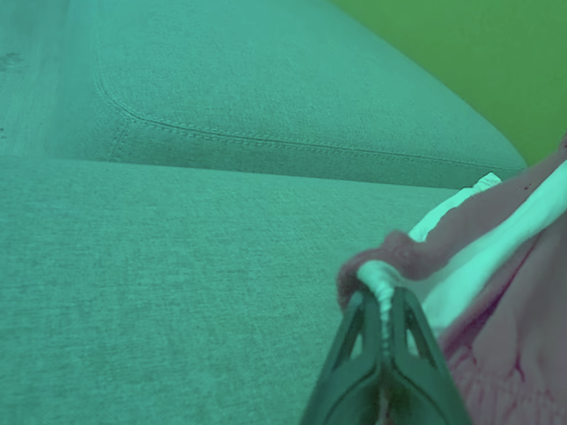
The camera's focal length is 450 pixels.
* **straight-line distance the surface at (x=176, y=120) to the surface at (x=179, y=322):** 28 centimeters
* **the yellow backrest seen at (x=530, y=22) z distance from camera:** 66 centimeters
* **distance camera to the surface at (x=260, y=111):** 44 centimeters
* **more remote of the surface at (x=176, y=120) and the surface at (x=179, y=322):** the surface at (x=176, y=120)
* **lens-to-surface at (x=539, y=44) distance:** 64 centimeters
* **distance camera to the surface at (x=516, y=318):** 13 centimeters
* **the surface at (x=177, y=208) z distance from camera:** 23 centimeters
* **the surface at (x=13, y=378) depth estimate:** 13 centimeters
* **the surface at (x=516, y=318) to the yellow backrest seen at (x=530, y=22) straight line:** 70 centimeters
